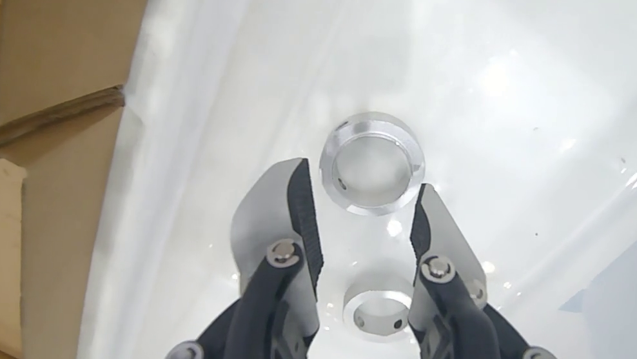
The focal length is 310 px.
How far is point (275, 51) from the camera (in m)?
0.132
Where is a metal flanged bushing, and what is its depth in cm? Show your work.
Location: (372, 164)
Endpoints: (320, 163), (424, 163)
Size in the image = 424 - 320 = 104 px
Real size ≈ 5.0 cm
Distance = focal length · real size / size in the image = 310 · 5.0 / 104 = 14.9 cm
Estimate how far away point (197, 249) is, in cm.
18.3
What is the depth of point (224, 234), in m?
0.177
